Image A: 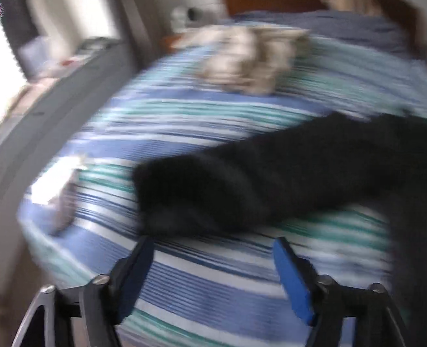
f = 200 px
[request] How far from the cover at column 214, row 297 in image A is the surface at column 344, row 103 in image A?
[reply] 0.480 m
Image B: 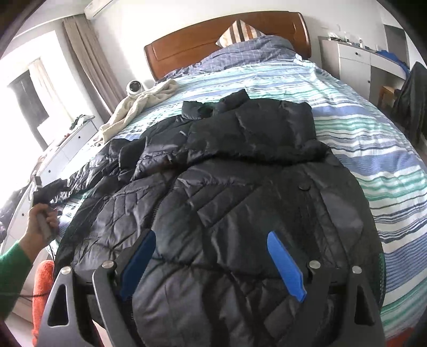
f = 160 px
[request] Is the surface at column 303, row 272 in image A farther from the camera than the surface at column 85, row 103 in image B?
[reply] No
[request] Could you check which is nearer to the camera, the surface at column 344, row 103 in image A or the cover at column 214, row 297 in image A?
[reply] The cover at column 214, row 297 in image A
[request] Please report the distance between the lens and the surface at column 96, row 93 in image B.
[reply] 1.534 m
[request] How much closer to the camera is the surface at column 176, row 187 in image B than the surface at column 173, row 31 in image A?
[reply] 1.468 m
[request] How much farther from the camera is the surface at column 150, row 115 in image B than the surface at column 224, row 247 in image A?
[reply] 0.455 m
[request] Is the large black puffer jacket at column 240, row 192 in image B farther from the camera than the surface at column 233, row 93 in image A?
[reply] No
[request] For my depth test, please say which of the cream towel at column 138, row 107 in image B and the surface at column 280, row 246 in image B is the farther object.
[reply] The cream towel at column 138, row 107 in image B
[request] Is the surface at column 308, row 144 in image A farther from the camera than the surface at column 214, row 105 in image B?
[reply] No
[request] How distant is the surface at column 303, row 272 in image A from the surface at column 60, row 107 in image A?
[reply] 1.625 m
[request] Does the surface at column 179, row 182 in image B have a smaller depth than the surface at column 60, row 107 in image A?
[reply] Yes
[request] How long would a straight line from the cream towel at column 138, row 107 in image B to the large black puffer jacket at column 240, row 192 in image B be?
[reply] 0.797 m
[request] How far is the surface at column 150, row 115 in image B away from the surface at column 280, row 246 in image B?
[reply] 0.760 m
